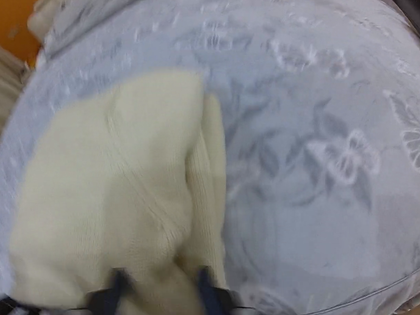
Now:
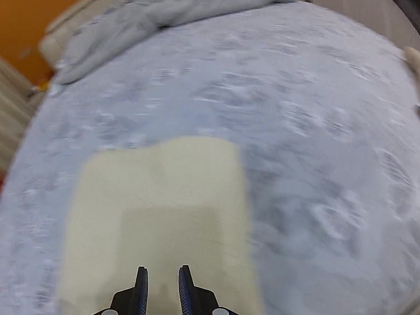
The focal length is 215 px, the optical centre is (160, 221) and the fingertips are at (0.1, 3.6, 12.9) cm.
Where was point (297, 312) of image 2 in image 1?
[292, 280]
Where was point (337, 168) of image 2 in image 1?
[336, 104]
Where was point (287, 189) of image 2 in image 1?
[275, 125]
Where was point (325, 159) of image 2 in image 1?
[321, 94]
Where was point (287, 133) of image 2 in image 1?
[274, 69]
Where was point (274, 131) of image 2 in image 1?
[259, 68]
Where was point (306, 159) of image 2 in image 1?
[298, 93]
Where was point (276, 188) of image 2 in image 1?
[261, 124]
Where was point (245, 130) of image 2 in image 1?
[225, 69]
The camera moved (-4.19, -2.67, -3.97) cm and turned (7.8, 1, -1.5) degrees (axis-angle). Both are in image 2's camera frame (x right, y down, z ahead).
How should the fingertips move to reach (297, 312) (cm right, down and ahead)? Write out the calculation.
Match in image 1: (292, 280)
Lens distortion: too large to triangulate
Depth ≈ 16.2 cm
Right of the camera ≈ 13.3 cm
Down from the camera ≈ 8.8 cm
Offset = (right, down, depth) - fingertips = (13.3, 8.8, 16.2) - (0.1, 3.6, 12.9) = (13.2, 5.2, 3.3) cm
Would closing now pinch that exact spot? no
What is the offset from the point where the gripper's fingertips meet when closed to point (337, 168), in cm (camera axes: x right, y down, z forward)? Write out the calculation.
Match in image 1: (336, 104)
Lens distortion: too large to triangulate
Depth ≈ 18.9 cm
Right of the camera ≈ 21.7 cm
Down from the camera ≈ -6.5 cm
Offset = (right, down, depth) - fingertips = (21.7, -6.5, 18.9) - (0.1, 3.6, 12.9) = (21.6, -10.1, 6.0) cm
Would closing now pinch that exact spot? no
